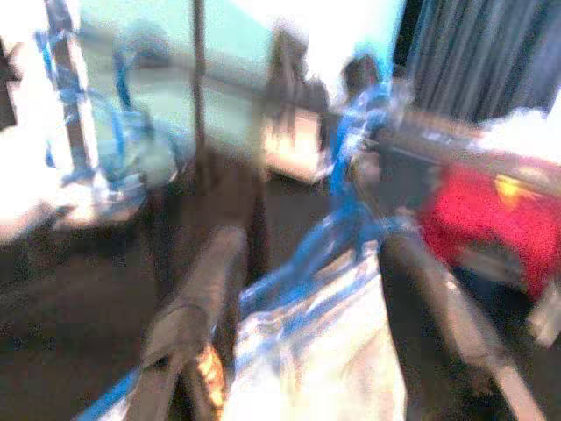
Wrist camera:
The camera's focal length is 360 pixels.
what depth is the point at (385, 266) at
93 millimetres

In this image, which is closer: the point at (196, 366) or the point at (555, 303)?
the point at (196, 366)

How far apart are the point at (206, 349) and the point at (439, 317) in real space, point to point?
45 millimetres

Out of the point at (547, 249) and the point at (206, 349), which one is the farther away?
the point at (547, 249)

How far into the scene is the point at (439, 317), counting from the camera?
68 millimetres

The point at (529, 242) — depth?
981 millimetres

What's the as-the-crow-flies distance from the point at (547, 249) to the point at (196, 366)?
1167 millimetres

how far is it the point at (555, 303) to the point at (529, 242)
293 millimetres

